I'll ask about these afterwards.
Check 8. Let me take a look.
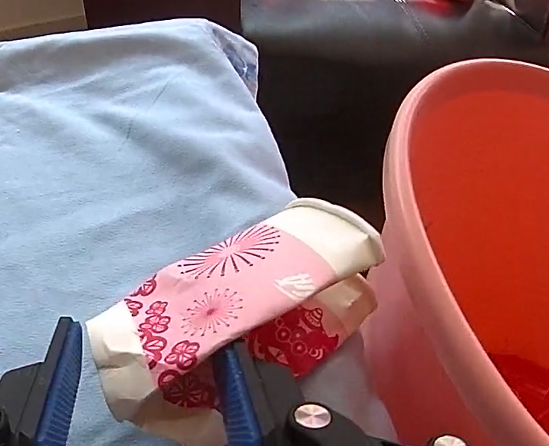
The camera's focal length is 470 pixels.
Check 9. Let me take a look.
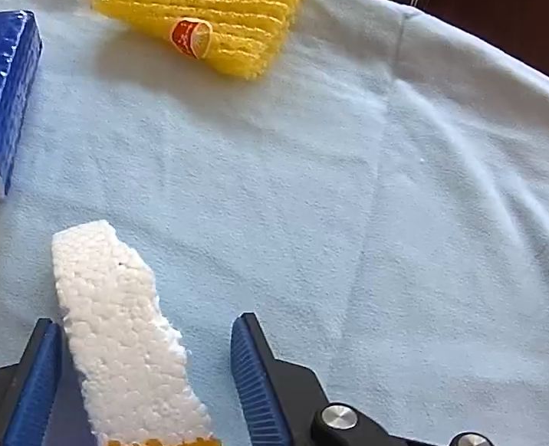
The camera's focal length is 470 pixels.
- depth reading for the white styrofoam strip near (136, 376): 103 mm
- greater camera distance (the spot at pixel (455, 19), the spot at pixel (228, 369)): The spot at pixel (455, 19)
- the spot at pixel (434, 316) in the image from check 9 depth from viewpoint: 144 mm
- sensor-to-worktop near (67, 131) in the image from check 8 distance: 209 mm
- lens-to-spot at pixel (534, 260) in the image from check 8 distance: 288 mm
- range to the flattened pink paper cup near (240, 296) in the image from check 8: 119 mm
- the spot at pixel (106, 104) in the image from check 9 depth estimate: 163 mm
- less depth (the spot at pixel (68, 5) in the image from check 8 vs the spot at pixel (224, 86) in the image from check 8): The spot at pixel (224, 86) in the image from check 8
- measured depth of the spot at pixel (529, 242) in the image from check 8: 283 mm
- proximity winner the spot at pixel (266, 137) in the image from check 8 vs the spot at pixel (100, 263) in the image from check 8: The spot at pixel (100, 263) in the image from check 8
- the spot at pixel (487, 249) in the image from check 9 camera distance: 158 mm
